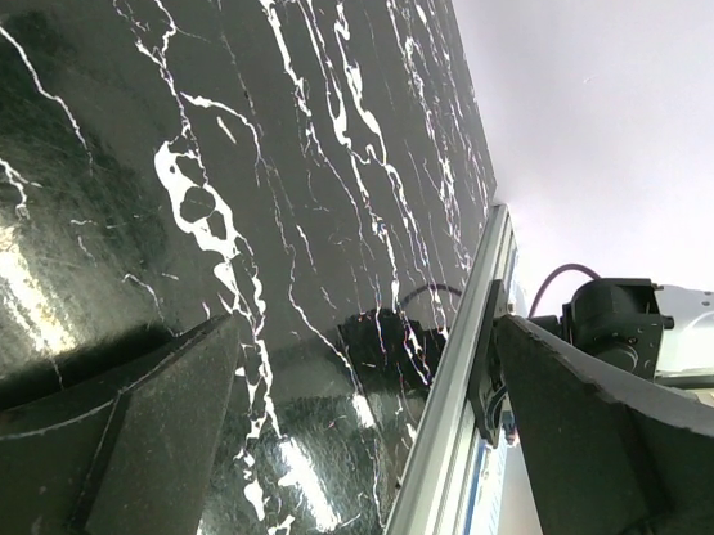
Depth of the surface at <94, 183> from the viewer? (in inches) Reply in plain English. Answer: 5.2 inches or so.
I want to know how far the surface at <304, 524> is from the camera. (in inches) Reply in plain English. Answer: I'd say 7.5 inches.
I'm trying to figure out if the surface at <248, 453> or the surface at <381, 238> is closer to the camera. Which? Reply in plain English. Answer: Should be the surface at <248, 453>.
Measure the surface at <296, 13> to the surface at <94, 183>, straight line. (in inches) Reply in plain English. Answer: Just about 6.2 inches.
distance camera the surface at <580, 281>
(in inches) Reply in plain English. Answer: Looks like 29.3 inches.
